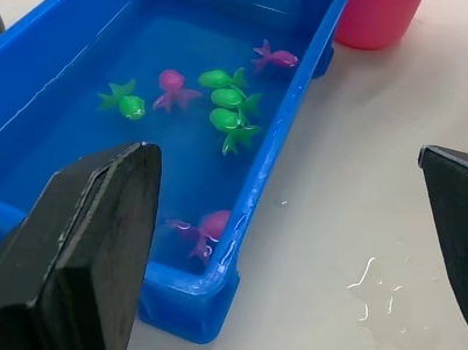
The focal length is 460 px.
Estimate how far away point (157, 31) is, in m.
0.39
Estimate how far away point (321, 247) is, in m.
0.29
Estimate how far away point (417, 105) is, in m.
0.40
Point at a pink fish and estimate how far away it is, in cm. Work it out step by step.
Location: (169, 80)
Edge pixels: (157, 108), (184, 80)
Size in pixels = √((184 − 157)² + (108 − 80)²) = 39 px
Physical size ≈ 3.0 cm
Distance = focal length × physical size ÷ size in pixels = 460 × 3.0 ÷ 39 = 35.4 cm
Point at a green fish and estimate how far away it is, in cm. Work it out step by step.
Location: (130, 105)
Edge pixels: (99, 106), (141, 98)
Size in pixels = √((141 − 99)² + (106 − 98)²) = 43 px
Physical size ≈ 3.0 cm
Distance = focal length × physical size ÷ size in pixels = 460 × 3.0 ÷ 43 = 32.1 cm
